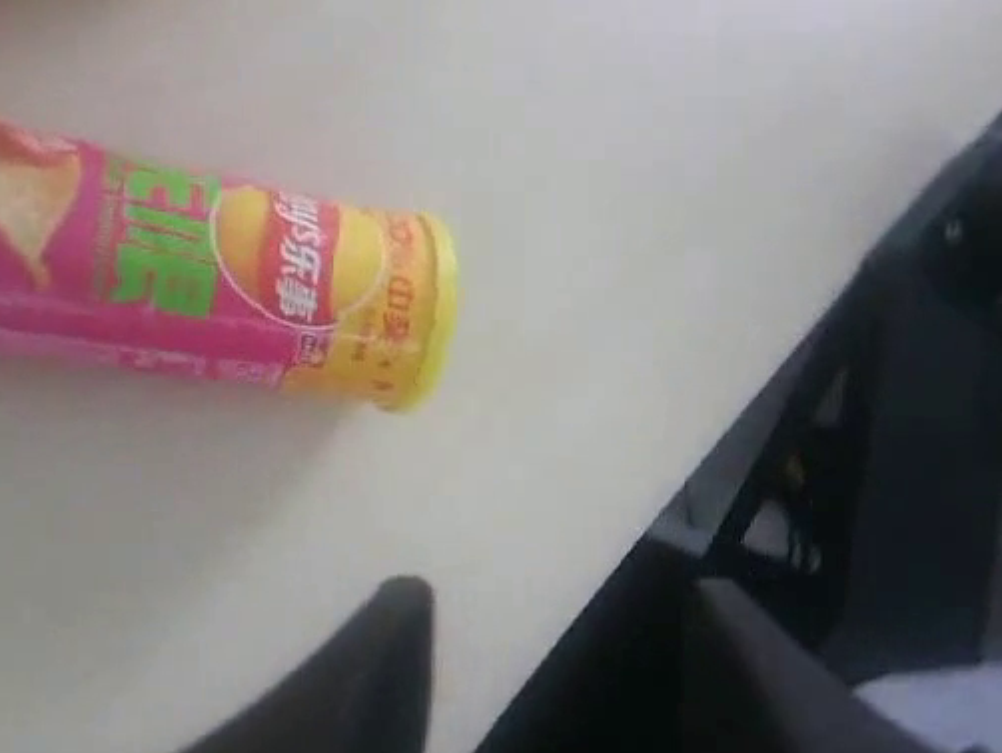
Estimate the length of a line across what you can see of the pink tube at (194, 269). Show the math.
True size ≈ 5.9 cm
Endpoints: (179, 373), (209, 177)
Size in the image = √((209 - 179)² + (373 - 177)²) = 198 px
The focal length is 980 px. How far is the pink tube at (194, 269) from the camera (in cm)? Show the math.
Distance = focal length · true size / size in the image = 980 · 5.9 / 198 = 29.2 cm
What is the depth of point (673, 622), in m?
0.416
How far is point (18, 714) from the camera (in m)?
0.308
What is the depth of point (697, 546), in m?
0.427
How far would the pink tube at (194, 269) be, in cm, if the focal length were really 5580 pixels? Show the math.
Distance = focal length · true size / size in the image = 5580 · 5.9 / 198 = 166.3 cm
